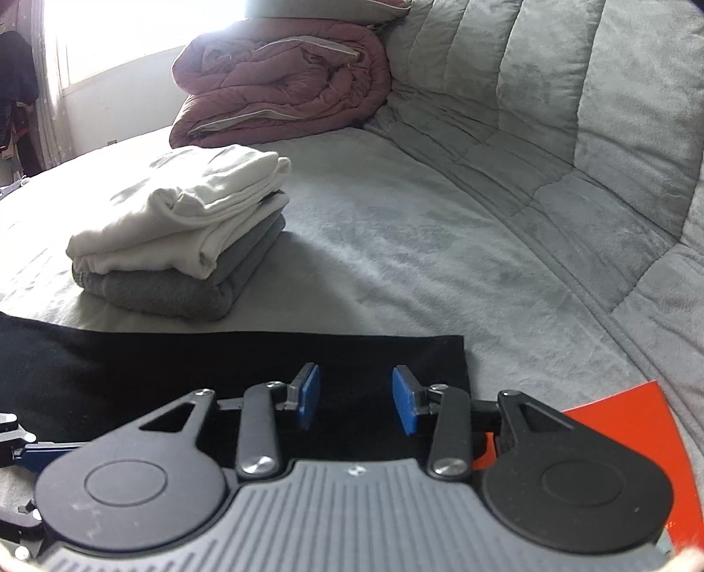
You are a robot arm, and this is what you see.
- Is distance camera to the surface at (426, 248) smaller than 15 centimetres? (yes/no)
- no
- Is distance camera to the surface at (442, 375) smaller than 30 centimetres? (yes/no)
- yes
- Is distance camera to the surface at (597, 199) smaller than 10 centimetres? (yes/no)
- no
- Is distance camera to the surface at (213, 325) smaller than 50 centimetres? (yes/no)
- yes
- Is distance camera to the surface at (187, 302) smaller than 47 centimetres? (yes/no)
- yes
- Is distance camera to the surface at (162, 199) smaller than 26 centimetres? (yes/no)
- yes
